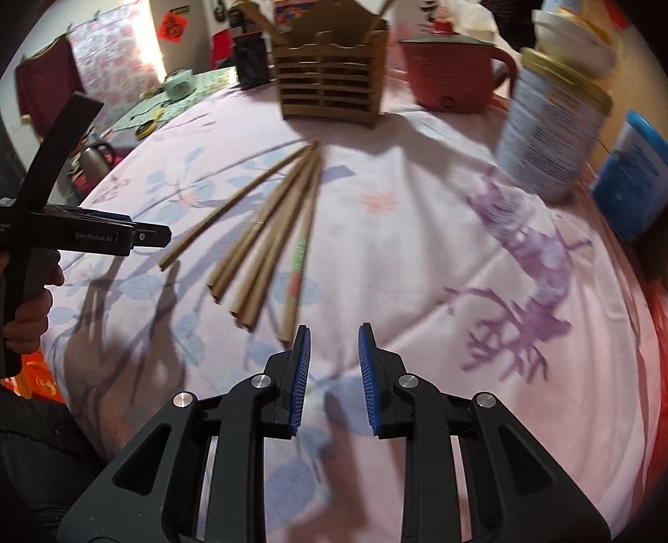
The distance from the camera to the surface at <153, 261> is 19.9 cm.
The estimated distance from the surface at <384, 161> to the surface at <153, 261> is 26.0 cm.
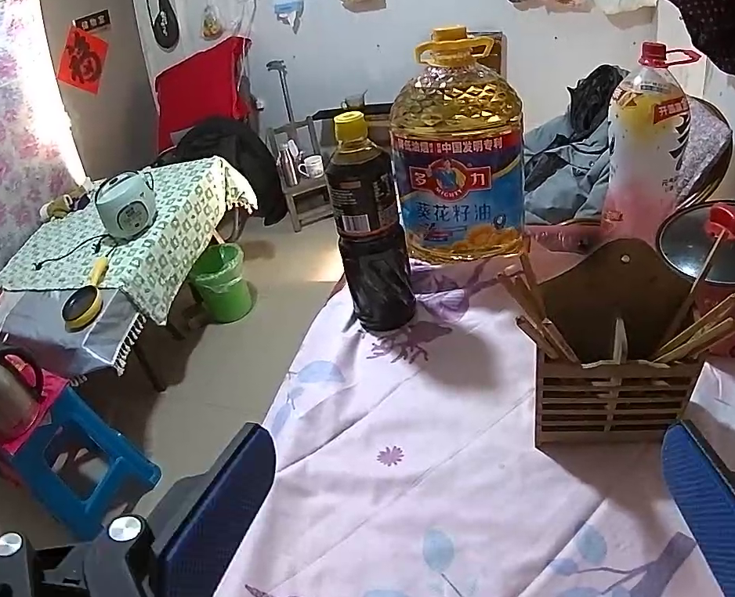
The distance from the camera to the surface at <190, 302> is 207.9 cm.
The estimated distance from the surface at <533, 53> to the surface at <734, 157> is 139.4 cm.
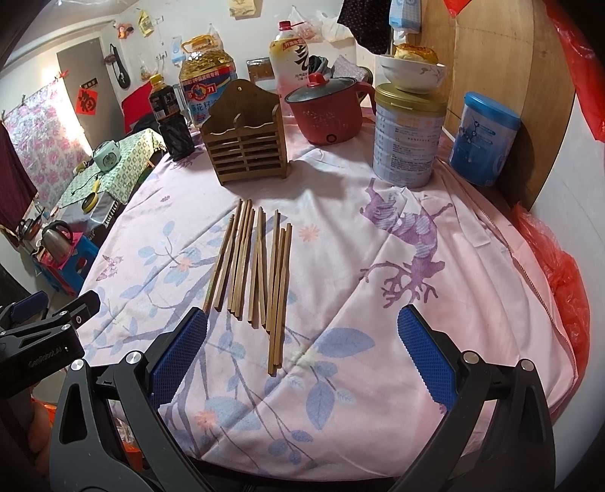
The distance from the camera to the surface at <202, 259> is 34.0 cm.
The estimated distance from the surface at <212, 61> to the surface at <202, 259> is 53.9 cm.
